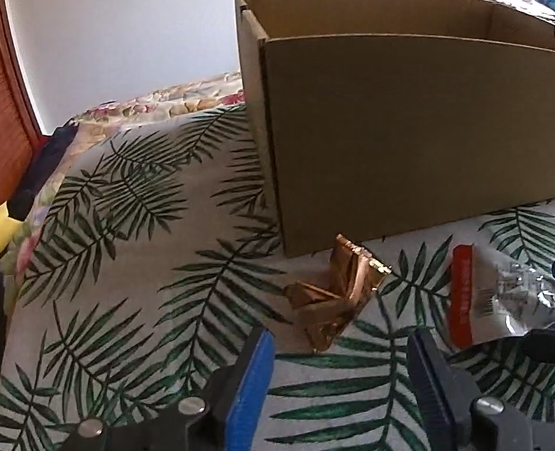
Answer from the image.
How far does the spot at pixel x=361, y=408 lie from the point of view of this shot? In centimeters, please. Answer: 13.5 centimeters
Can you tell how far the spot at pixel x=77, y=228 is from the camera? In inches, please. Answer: 9.8 inches
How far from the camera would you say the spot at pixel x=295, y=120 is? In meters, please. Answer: 0.143 meters
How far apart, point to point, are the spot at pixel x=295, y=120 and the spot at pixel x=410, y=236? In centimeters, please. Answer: 10.9 centimeters
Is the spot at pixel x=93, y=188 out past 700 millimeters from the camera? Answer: no
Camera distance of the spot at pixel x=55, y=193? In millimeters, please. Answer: 627 millimeters
